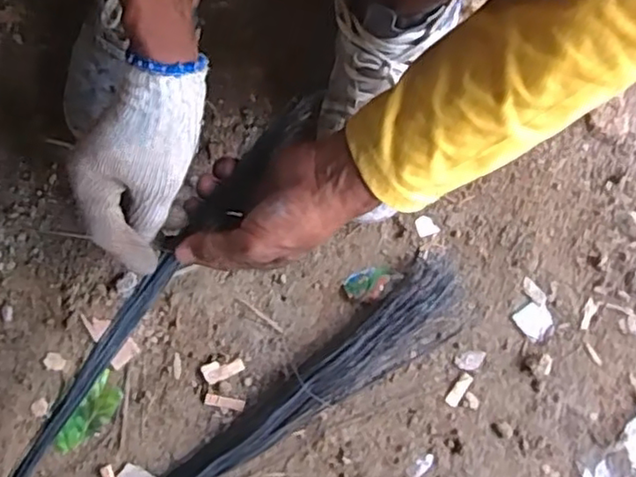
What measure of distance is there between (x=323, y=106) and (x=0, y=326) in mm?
341

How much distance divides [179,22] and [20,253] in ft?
0.93

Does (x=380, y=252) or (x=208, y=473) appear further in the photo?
(x=380, y=252)

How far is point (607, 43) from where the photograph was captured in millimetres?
345

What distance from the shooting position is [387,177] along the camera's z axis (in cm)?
41.1

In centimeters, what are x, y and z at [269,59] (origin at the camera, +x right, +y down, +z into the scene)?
(-4.7, -16.7, 59.0)

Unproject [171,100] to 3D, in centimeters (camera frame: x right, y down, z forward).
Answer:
(-9.5, -8.9, 40.4)

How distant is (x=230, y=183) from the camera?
493mm

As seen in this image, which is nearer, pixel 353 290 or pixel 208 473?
pixel 208 473

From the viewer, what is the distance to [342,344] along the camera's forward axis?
55.2cm

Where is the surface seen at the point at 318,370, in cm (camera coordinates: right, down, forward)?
(-0.2, 10.8, 54.1)

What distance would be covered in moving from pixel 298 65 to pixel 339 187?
0.679 ft

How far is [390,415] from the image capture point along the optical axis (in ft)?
1.86

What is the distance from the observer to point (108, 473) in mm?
528

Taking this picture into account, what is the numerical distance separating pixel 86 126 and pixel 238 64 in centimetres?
15.1

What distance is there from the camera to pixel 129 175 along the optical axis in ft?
1.38

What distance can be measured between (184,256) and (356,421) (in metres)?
0.21

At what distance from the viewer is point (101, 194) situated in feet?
1.40

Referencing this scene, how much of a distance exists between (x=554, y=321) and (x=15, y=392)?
1.559ft

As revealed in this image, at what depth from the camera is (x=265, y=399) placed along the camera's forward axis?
0.56 meters
